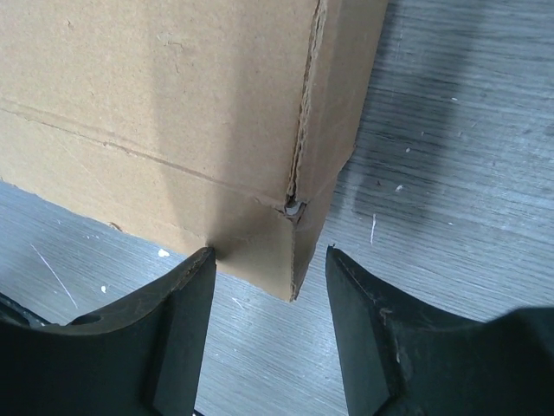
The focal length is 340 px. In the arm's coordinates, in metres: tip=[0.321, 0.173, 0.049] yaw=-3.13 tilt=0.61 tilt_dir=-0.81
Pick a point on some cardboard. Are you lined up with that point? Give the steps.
Cardboard: at (191, 125)
Going straight down, the gripper lands at: (267, 252)
Offset right in the picture ≈ -0.023 m
Offset up in the picture ≈ 0.055 m
Picture right, in the arm's axes = (cos(yaw), sin(yaw)) = (cos(-3.13), sin(-3.13)) = (-1.000, -0.012)
Picture up, in the arm's axes = (-sin(yaw), cos(yaw)) = (0.012, -1.000)
Move = offset right × picture right + offset up × picture up = -0.023 × (-1.000, -0.012) + 0.055 × (0.012, -1.000) = (0.024, -0.055) m
New position = tip + move = (0.321, 0.173) + (0.024, -0.055) = (0.345, 0.118) m
Length of the move = √(0.024² + (-0.055)²) = 0.060 m
Lined up (within 0.02 m)? 0.060 ≥ 0.02, so no
